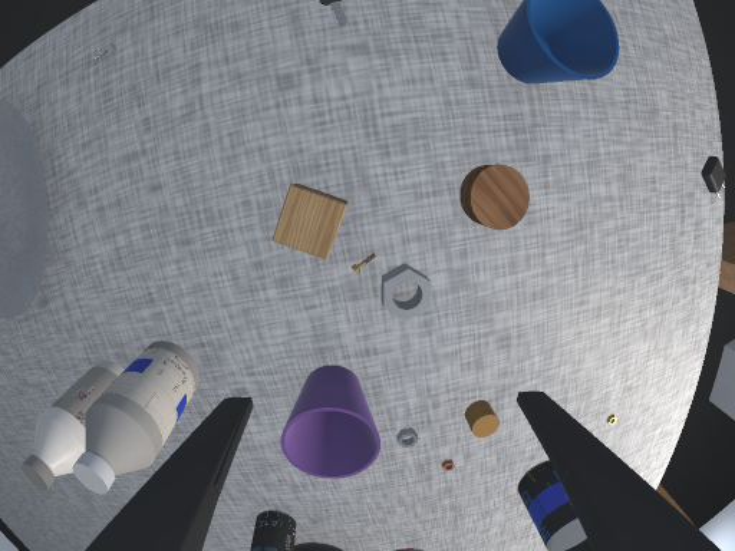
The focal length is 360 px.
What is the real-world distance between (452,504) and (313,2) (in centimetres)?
57.5

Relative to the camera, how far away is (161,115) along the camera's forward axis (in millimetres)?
252

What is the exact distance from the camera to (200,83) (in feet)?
0.813

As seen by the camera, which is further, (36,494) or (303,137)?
(36,494)

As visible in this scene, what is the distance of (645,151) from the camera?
285 millimetres

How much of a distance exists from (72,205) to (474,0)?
422mm

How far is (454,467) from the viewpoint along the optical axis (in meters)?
0.365

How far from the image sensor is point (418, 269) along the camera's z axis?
0.998ft

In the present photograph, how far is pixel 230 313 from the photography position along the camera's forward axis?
0.999ft

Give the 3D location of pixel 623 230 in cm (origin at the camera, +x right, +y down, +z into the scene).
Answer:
(26.9, -4.7, 30.7)

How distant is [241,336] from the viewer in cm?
31.1

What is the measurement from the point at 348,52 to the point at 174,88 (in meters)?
0.151

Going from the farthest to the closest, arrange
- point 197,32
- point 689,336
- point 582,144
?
point 689,336 → point 582,144 → point 197,32

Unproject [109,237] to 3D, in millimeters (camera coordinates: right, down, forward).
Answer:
(-243, -36, 277)

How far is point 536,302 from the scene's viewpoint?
0.321 metres

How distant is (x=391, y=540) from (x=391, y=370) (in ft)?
0.978

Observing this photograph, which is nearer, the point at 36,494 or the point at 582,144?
the point at 582,144

